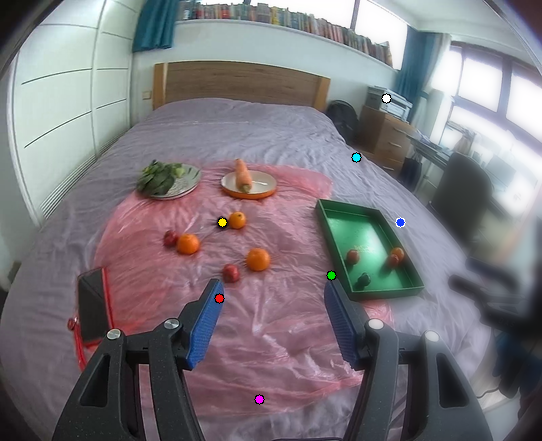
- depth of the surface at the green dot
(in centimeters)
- About 39.7 cm.
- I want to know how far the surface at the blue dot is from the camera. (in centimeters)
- About 60.5 cm.
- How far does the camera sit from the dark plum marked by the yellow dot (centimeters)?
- About 45.7 cm.
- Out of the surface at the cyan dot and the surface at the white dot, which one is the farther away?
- The surface at the white dot.
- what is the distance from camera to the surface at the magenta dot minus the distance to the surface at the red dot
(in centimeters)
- About 9.9 cm.
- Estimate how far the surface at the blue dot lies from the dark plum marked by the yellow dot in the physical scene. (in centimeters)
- About 56.3 cm.
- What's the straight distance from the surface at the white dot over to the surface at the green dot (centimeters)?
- About 195.5 cm.
